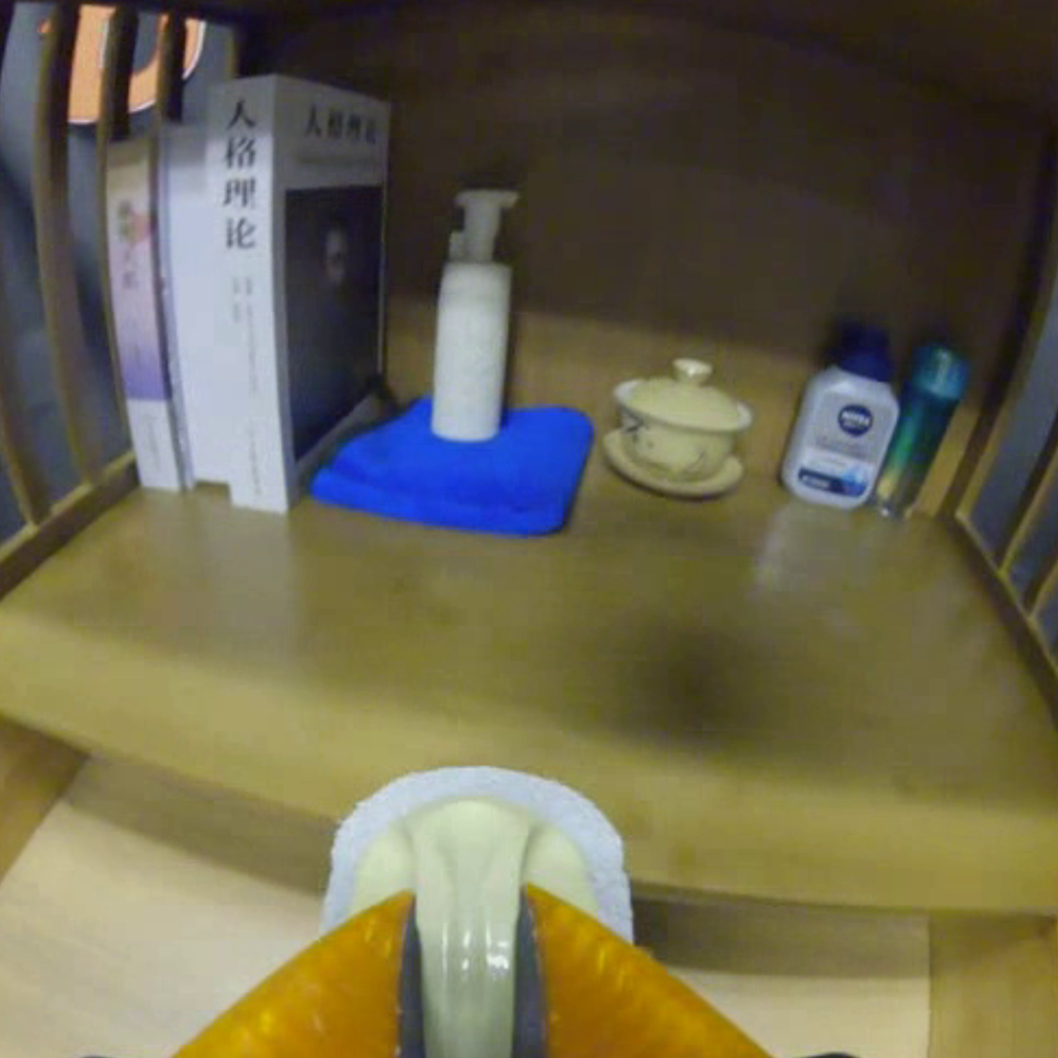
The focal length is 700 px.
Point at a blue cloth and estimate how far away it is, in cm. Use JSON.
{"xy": [491, 485], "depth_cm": 36.1}
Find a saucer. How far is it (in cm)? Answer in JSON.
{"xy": [714, 485], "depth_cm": 39.4}
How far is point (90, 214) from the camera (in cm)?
25.9
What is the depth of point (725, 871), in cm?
19.9
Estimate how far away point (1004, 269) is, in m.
0.293
